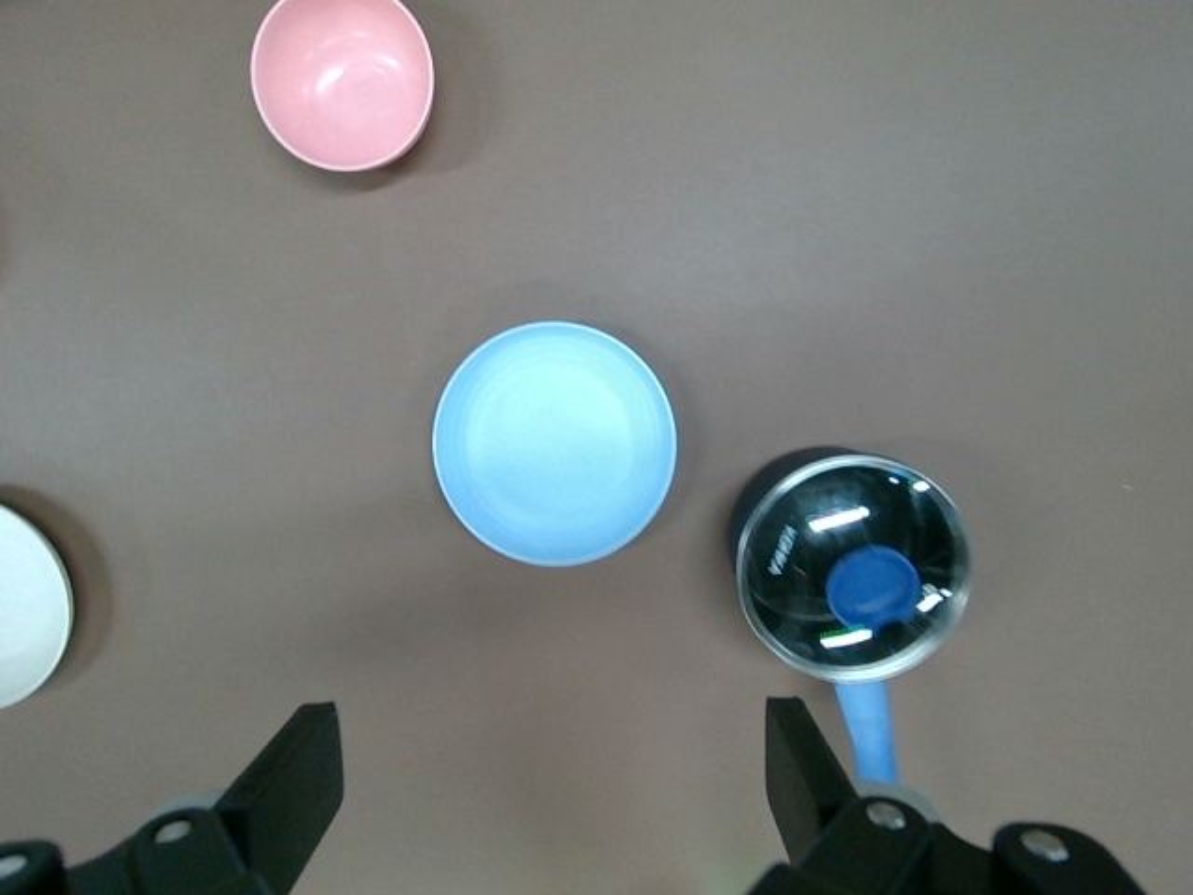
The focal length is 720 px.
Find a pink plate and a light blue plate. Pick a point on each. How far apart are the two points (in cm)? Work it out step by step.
Pink plate: pixel (342, 73), depth ≈ 57.3 cm
Light blue plate: pixel (552, 442), depth ≈ 60.8 cm
Offset in the image plane ≈ 33.9 cm
Depth offset = 60.8 − 57.3 = 3.5 cm
Straight-line distance = √(offset in the image plane² + depth offset²) = √(33.9² + 3.5²) = 34.1 cm
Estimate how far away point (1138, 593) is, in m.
0.608
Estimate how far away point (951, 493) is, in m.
0.604
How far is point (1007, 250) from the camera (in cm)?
57.6
